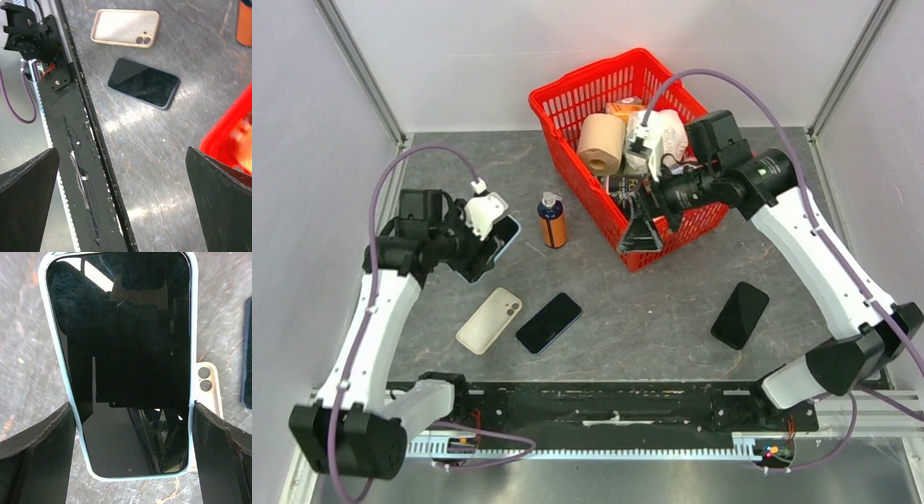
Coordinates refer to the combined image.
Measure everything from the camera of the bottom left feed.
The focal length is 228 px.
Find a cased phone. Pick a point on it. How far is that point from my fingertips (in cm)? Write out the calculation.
Where the fingertips would meet: at (135, 407), depth ≈ 14.9 cm
Cased phone: at (122, 331), depth ≈ 11.5 cm
Ahead = object depth - fingertip depth = 11.5 - 14.9 = -3.4 cm
Right of the fingertips ≈ -0.6 cm
Down from the fingertips ≈ -4.3 cm
Straight-line distance = √(ahead² + right² + down²) = √((-3.4)² + (-0.6)² + (-4.3)²) = 5.5 cm
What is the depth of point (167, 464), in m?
0.159
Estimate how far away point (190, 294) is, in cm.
10.8
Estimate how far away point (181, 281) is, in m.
0.106
